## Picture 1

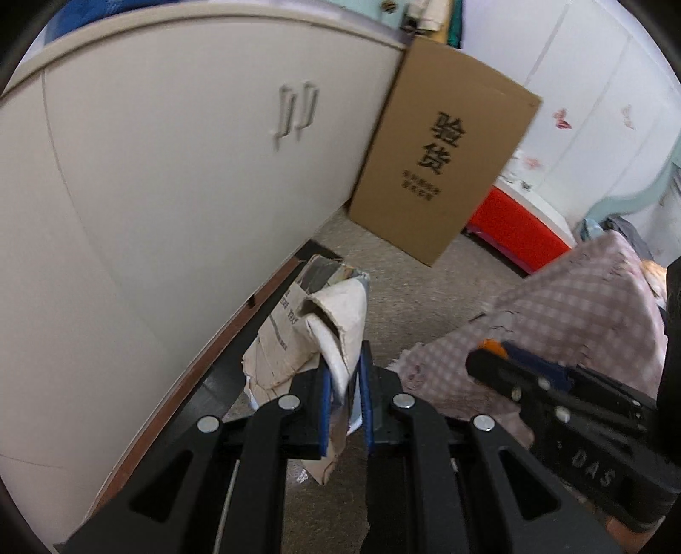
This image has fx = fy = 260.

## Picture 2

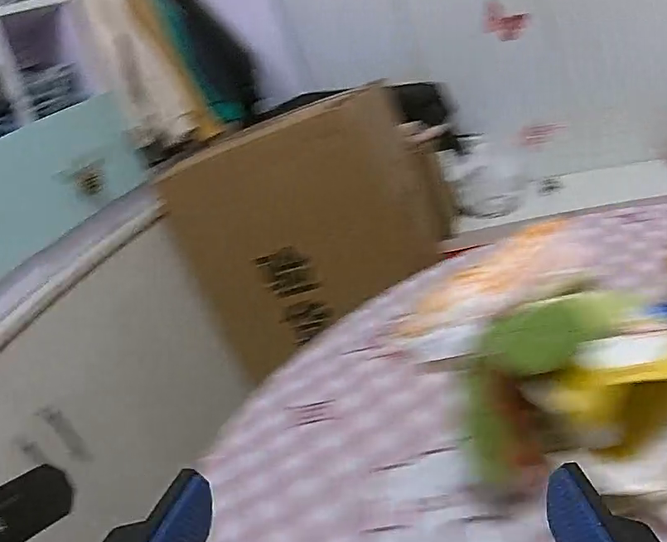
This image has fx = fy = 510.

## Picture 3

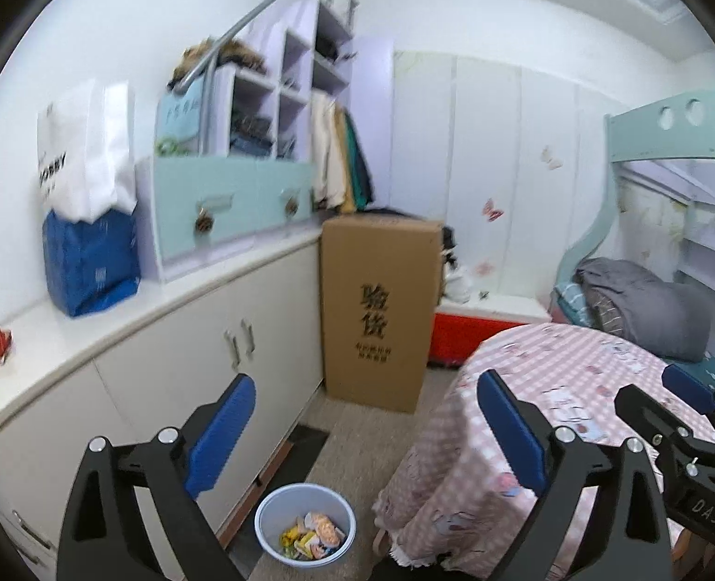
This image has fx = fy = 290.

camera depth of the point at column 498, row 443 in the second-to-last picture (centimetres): 18
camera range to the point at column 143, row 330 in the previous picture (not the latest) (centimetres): 95
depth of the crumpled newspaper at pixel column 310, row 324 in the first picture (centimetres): 11
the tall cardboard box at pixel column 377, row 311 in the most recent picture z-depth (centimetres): 110
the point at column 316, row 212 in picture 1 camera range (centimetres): 84
